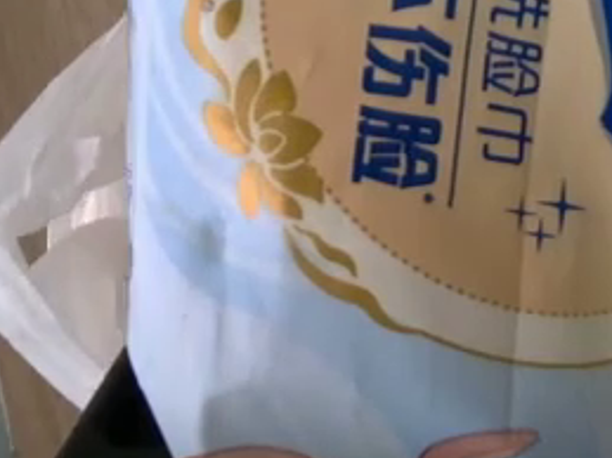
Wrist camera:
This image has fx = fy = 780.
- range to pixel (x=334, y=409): 7 centimeters
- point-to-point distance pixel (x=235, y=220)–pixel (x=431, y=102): 2 centimeters
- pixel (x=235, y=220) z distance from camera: 7 centimeters
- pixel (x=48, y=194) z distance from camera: 23 centimeters
